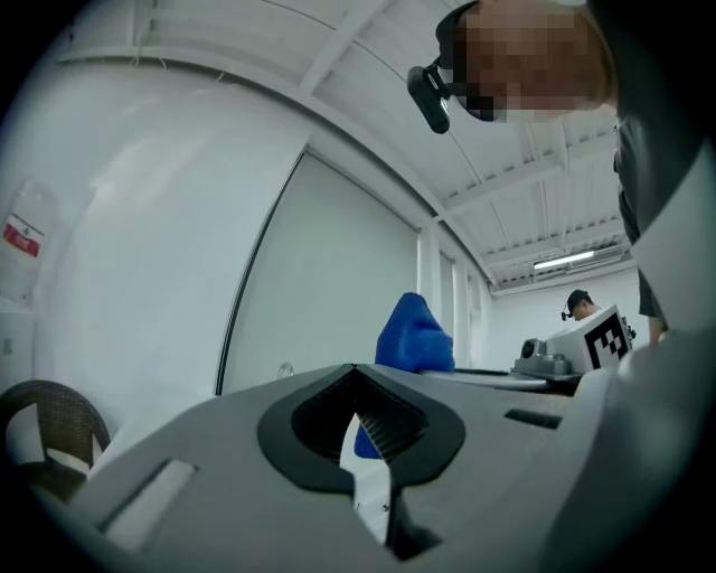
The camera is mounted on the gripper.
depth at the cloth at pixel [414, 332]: 0.14 metres
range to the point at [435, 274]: 1.80 metres
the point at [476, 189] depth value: 1.53 metres
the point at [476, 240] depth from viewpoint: 2.43 metres
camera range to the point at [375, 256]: 1.44 metres
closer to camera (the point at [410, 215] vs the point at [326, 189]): the point at [326, 189]
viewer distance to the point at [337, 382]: 0.09 metres
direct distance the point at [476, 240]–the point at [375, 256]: 2.12 metres
